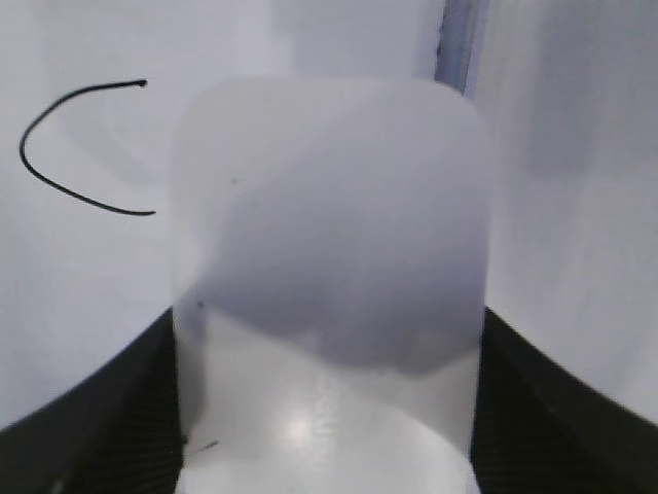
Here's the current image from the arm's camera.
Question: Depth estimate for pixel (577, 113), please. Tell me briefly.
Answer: Estimated at 237mm.

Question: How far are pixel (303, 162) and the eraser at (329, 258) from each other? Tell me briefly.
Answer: ~18mm

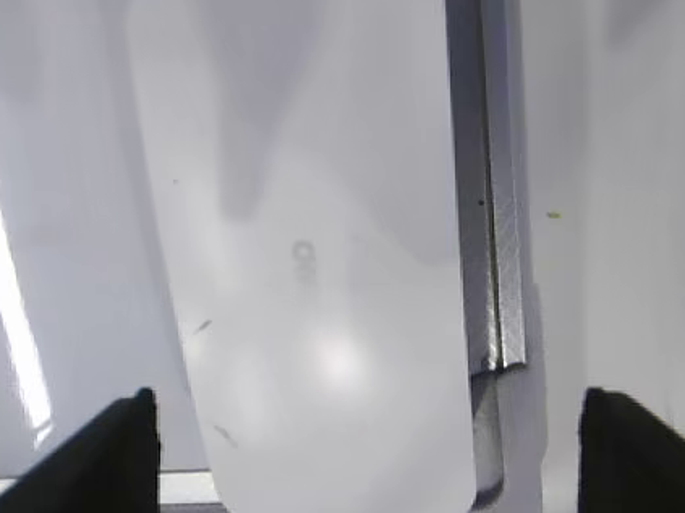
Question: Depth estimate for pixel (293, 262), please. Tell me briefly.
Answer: Estimated at 158mm.

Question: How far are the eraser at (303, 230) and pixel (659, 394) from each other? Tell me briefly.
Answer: ~111mm

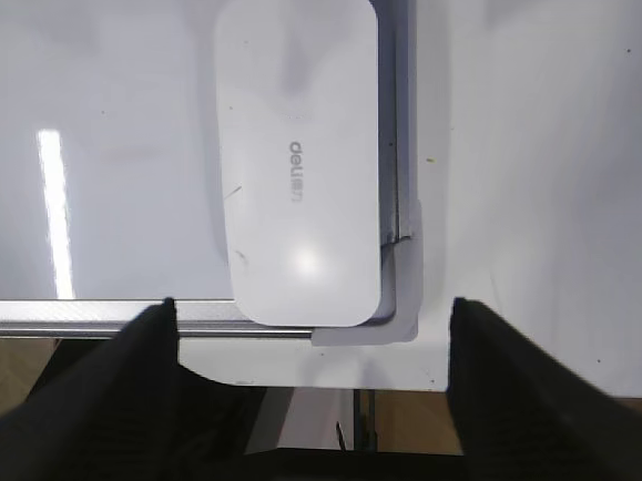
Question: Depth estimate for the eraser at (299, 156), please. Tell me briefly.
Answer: Estimated at 201mm.

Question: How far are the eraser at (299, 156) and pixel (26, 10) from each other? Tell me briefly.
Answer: ~143mm

